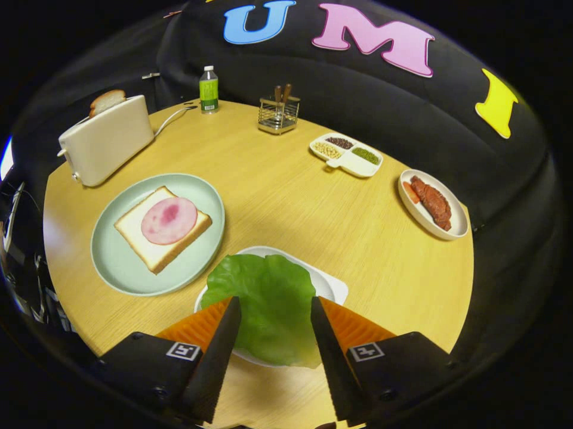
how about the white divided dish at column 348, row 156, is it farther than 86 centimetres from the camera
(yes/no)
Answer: No.
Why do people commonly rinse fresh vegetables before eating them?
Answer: People rinse fresh vegetables to remove dirt and other residues from their surface.
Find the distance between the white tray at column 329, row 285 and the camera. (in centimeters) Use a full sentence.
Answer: In this image, the depth of the white tray at column 329, row 285 is roughly 20.3 centimetres.
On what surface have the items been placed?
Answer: A light wooden table.
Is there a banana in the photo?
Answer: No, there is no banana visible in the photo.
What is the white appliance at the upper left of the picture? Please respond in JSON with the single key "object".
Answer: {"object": "toaster"}
